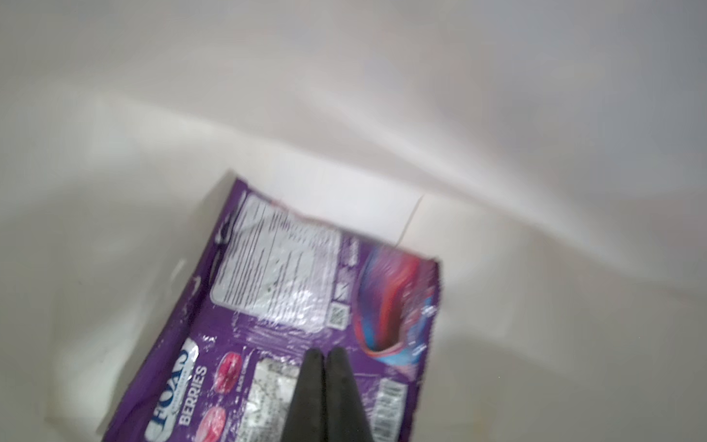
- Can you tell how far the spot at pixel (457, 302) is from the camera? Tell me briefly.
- Depth: 10.8 inches.
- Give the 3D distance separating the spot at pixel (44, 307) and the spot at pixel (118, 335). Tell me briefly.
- Roughly 1.5 inches in a straight line.
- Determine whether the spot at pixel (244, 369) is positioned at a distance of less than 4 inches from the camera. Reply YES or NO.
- NO
